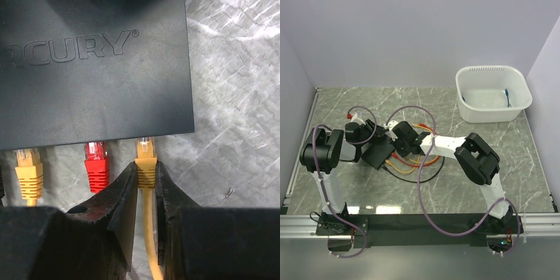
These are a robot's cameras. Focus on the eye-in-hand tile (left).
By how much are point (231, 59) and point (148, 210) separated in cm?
10.8

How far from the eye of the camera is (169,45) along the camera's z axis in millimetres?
120

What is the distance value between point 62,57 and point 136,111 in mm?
49

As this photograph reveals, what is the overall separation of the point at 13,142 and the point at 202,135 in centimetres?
11.4

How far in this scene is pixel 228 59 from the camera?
0.136 meters

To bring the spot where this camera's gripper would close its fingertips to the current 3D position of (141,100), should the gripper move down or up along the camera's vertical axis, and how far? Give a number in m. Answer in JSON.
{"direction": "up", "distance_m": 0.039}

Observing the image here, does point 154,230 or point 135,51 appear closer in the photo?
point 135,51

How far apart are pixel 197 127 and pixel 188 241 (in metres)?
0.121

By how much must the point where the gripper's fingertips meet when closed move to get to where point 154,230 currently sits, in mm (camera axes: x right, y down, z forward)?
(7, 46, 13)

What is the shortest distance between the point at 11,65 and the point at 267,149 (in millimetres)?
162

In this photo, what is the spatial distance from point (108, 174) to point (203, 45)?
0.100 m

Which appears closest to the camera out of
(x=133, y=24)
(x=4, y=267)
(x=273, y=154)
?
(x=4, y=267)

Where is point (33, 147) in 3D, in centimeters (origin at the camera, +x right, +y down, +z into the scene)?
(-6.2, 0.5, 13.7)

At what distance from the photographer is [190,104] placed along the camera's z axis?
0.408 feet

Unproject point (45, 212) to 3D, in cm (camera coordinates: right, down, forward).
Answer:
(-1.4, 1.1, 3.5)

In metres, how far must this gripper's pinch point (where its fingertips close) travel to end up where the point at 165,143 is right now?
0.020

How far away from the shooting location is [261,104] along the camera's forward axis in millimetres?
139

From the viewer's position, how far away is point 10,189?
16.7 cm

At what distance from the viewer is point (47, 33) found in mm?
125

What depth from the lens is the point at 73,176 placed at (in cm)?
16.1

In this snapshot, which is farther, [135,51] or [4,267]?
[135,51]

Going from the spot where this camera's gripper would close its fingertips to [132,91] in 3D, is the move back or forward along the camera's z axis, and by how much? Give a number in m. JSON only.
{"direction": "back", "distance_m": 0.023}

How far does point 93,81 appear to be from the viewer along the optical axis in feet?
0.417

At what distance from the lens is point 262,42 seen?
13.2cm

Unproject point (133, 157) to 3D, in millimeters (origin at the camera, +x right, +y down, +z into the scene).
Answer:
(-4, 12, 154)

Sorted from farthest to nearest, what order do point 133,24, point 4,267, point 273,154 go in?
1. point 273,154
2. point 133,24
3. point 4,267

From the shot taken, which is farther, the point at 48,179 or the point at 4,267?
the point at 48,179
